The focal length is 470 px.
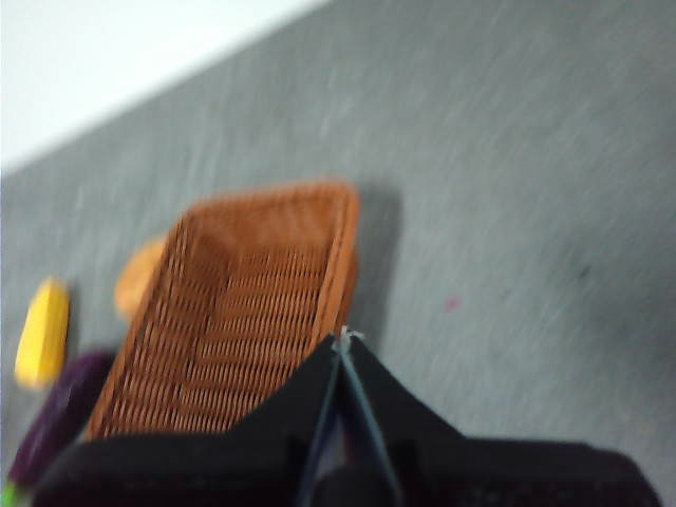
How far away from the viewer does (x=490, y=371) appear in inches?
12.11

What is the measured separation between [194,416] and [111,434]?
0.058 meters

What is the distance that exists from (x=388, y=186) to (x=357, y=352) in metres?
0.319

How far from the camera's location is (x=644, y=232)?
0.309m

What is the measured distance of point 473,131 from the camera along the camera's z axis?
0.410 m

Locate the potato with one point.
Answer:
(141, 277)

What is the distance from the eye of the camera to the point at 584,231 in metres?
0.326

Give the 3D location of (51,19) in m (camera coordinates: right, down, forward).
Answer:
(-0.412, -0.325, 0.664)

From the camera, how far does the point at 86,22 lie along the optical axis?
26.52 inches

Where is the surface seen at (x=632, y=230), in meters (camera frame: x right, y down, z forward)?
(0.187, -0.014, 0.313)

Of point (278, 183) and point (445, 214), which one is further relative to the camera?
point (278, 183)

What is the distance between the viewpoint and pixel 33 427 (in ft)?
1.440

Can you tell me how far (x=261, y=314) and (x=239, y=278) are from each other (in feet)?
0.163

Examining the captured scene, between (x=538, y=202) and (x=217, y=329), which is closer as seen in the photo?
(x=538, y=202)

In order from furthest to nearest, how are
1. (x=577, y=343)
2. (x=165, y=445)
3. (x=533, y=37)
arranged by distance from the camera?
(x=533, y=37) > (x=577, y=343) > (x=165, y=445)

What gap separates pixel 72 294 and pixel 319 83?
15.11 inches

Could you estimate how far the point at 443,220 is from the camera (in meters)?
0.379

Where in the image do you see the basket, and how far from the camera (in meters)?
(255, 306), 0.400 meters

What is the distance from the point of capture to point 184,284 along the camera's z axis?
403 mm
